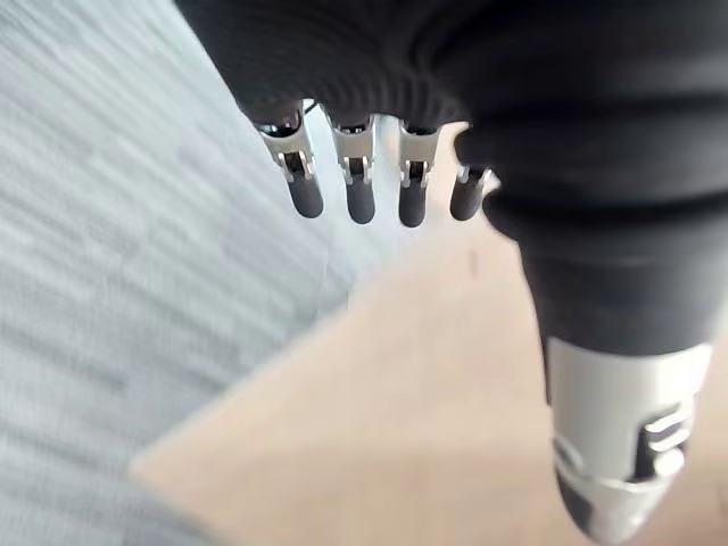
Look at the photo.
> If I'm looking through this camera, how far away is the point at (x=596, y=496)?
I'd estimate 77 mm.
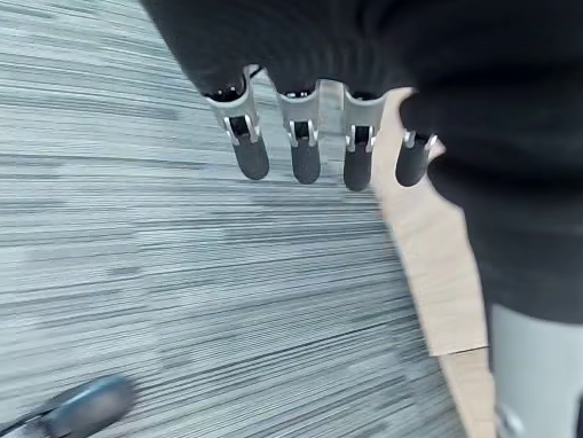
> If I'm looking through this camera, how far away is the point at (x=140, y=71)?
I'd estimate 678 mm.
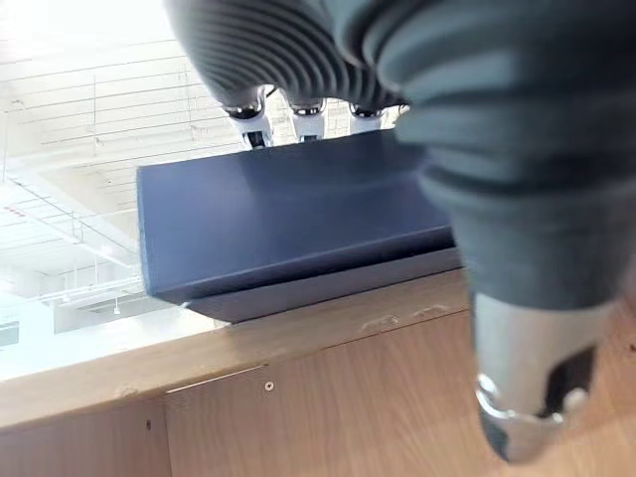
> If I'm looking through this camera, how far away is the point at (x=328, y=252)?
I'd estimate 93 mm.
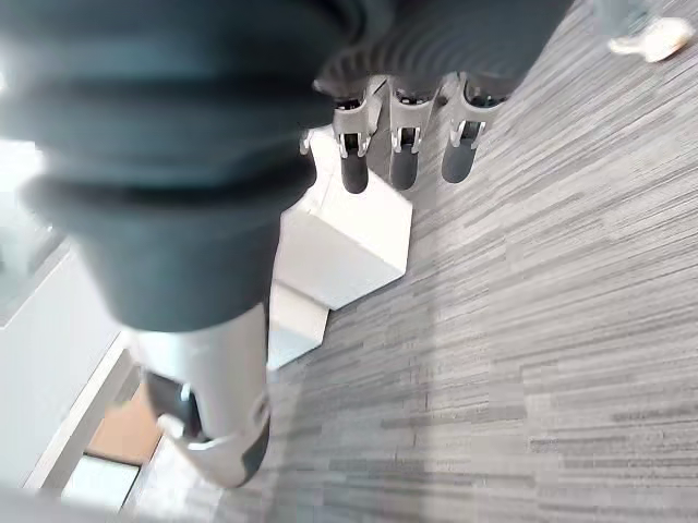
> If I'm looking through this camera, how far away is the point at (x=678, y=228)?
I'd estimate 542 mm.
